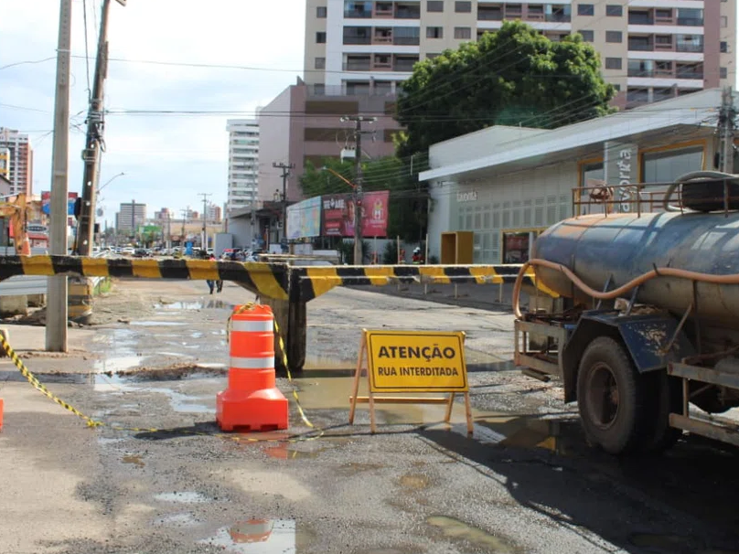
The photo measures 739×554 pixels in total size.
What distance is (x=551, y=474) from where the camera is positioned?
6611 millimetres

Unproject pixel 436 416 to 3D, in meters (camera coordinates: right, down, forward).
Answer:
(0.74, 1.53, 9.09)

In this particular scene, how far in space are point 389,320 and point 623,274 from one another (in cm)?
1463

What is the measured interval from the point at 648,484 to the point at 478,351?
8.76 meters

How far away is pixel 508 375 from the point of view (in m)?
12.1

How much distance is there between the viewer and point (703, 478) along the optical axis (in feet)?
21.4

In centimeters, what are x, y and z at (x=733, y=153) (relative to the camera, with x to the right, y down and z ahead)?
(1140, -388, 2548)

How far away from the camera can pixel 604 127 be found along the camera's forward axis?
3085 cm

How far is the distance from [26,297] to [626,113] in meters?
20.8

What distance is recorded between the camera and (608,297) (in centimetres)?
759

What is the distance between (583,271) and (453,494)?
126 inches

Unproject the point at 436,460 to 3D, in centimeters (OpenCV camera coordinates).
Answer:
(57, 156, 702)

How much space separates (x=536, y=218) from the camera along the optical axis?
126 feet

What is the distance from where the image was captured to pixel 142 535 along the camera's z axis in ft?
16.4

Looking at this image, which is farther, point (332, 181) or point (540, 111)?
point (332, 181)

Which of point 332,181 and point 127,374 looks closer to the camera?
point 127,374

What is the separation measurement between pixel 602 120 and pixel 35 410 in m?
26.7

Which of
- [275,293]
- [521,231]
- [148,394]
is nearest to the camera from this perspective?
[148,394]

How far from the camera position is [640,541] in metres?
4.98

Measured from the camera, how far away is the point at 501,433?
817 centimetres

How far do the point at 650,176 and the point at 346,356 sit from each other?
64.7 ft

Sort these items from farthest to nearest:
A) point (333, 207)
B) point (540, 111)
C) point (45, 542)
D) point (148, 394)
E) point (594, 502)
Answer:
point (333, 207), point (540, 111), point (148, 394), point (594, 502), point (45, 542)

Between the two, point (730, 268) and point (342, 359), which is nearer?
point (730, 268)
